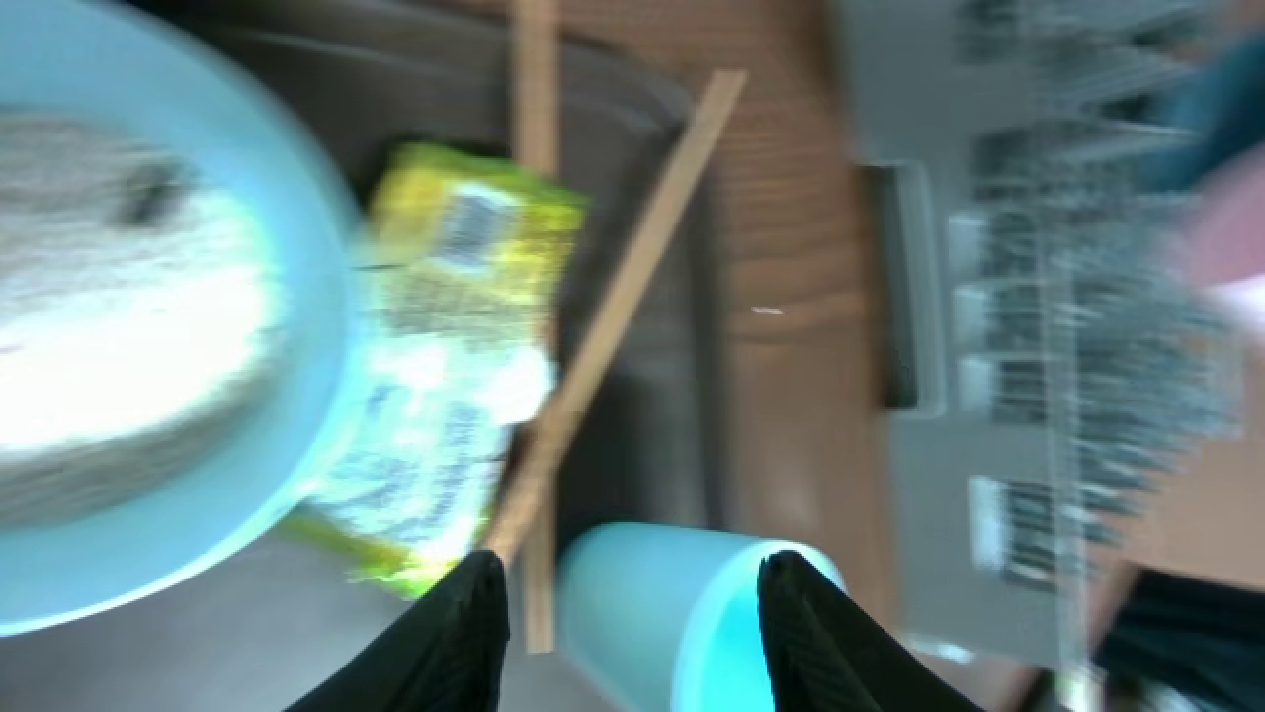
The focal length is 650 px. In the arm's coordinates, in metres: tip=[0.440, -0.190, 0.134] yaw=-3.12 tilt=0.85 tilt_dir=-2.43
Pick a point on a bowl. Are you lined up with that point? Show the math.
Bowl: at (99, 62)
Where the gripper would land if it went straight down: (402, 499)
Offset right in the picture ≈ -0.063 m
Offset up in the picture ≈ 0.096 m
Picture right, in the arm's axes = (cos(yaw), sin(yaw)) = (cos(-3.12), sin(-3.12)) = (-1.000, -0.022)
Picture up, in the arm's axes = (-sin(yaw), cos(yaw)) = (0.022, -1.000)
Move = offset right · picture right + offset up · picture up = -0.063 · (-1.000, -0.022) + 0.096 · (0.022, -1.000) = (0.065, -0.095) m
New position = tip + move = (0.440, -0.190) + (0.065, -0.095) = (0.505, -0.285) m
Distance to move = √(0.065² + (-0.095)²) = 0.115 m
Lined up (within 0.02 m)? 0.115 ≥ 0.02, so no
